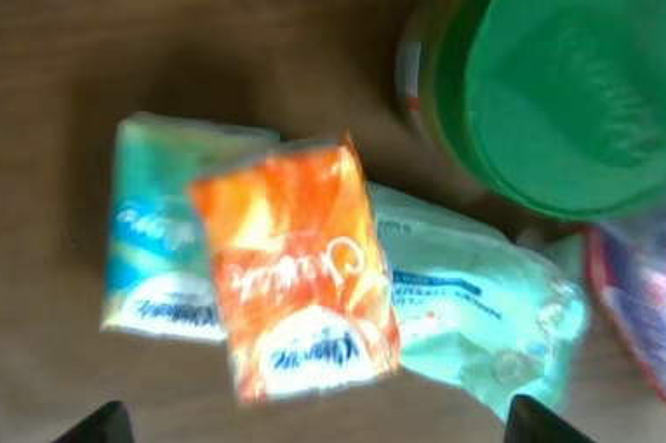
<question>I'm about to grab the orange tissue pack at (x=284, y=209). How wide is it, in centimetres?</question>
<answer>5</answer>
<question>Longest side of the orange tissue pack at (x=284, y=209) — how long, in centimetres?</question>
<answer>8</answer>
